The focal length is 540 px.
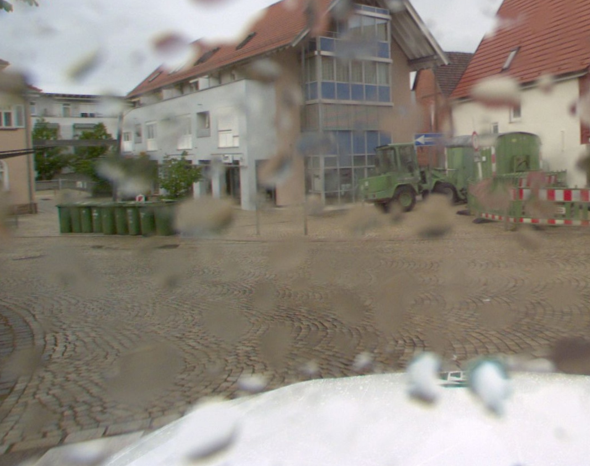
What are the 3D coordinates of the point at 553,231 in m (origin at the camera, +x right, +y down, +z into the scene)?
(6.00, 0.07, 11.59)

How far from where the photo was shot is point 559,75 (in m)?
18.9

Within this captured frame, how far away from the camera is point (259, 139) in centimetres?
3212

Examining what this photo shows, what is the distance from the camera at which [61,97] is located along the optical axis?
86.7 m

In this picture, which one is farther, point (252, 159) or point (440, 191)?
point (252, 159)

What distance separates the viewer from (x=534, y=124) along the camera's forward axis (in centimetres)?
2134

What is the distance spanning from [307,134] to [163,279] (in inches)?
813

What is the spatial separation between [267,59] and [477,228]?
2326cm

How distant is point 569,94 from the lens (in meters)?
18.8

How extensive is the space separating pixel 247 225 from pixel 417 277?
41.0 ft

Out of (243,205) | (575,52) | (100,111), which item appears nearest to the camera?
(575,52)

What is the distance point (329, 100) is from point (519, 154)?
571 inches

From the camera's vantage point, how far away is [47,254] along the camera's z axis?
663 inches

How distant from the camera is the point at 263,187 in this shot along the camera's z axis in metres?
39.2

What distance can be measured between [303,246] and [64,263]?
5.23 m

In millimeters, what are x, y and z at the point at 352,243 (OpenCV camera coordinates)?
(1385, 257, 12721)

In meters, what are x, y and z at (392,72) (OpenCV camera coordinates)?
(6.12, -10.04, 33.25)

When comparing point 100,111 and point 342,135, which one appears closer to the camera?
point 342,135

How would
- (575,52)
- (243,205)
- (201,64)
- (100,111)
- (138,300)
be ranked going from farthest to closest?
(100,111) > (201,64) > (243,205) > (575,52) > (138,300)

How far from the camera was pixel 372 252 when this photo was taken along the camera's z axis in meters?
11.1

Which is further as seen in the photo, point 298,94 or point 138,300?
point 298,94

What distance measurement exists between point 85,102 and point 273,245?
81.6m

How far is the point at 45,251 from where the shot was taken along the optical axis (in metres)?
18.2
